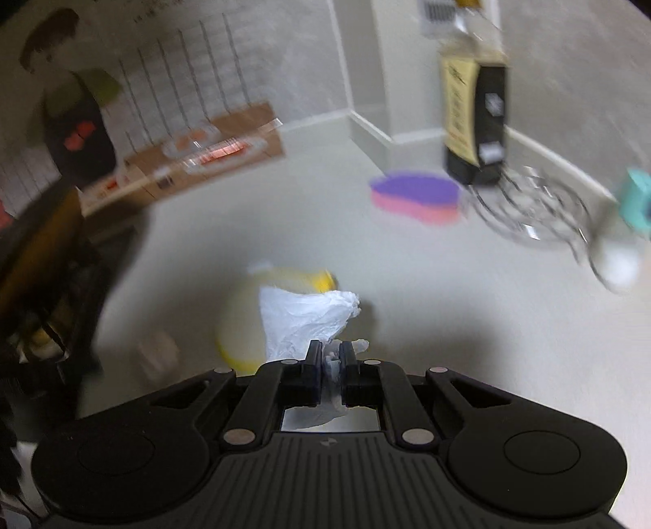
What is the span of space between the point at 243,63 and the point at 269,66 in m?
0.049

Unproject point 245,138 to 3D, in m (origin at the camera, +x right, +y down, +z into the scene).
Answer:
(-0.150, -0.250, 0.511)

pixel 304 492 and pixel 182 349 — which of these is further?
pixel 182 349

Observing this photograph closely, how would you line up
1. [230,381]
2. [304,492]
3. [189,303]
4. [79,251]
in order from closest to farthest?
[304,492] < [230,381] < [189,303] < [79,251]

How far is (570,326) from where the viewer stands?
16.8 cm

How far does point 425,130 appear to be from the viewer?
383 millimetres

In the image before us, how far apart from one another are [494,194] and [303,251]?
0.247 meters

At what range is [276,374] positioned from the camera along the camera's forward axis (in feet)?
0.277

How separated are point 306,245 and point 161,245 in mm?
238

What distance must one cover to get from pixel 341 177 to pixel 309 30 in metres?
0.305

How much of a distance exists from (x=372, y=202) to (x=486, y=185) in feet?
0.521

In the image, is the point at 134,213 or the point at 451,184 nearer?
the point at 451,184

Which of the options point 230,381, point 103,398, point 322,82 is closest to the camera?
point 230,381

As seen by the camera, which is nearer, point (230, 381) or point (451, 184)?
point (230, 381)

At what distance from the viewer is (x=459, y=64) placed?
0.881ft

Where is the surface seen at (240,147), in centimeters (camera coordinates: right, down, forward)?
(-16.0, -23.3, 51.7)

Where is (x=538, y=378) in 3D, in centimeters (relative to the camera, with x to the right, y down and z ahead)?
(14.3, 7.3, 15.0)

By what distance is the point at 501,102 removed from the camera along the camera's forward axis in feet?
0.929

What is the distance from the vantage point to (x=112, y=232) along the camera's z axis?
491 mm

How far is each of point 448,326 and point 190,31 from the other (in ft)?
1.946

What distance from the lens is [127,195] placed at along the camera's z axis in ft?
1.648

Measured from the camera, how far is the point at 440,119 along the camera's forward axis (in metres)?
0.375

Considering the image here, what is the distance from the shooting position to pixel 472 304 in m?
0.211
